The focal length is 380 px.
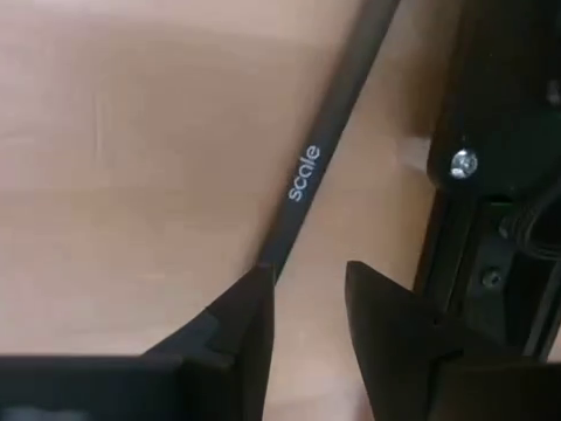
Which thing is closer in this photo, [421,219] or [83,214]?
[83,214]

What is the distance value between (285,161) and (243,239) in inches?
1.16

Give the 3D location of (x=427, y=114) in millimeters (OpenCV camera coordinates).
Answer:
(51, -33, 131)

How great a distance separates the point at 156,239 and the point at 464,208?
0.105 meters

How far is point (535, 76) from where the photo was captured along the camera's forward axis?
0.358ft

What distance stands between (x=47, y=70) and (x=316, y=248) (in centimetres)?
9.7

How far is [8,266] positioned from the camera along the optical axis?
10.8cm

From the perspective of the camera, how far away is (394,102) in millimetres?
126

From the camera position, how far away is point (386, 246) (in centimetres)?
14.8

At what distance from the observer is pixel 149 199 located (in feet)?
0.373

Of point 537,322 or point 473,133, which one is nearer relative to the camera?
point 473,133

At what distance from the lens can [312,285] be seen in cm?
14.4

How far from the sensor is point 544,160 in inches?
4.71

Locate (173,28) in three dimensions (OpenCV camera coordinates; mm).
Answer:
(-28, -48, 99)

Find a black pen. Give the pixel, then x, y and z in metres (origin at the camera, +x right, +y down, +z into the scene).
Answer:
(320, 158), at (0.013, -0.017, 0.121)

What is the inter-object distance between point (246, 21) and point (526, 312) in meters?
0.150

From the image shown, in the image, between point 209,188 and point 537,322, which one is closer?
point 209,188

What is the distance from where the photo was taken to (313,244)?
137 mm
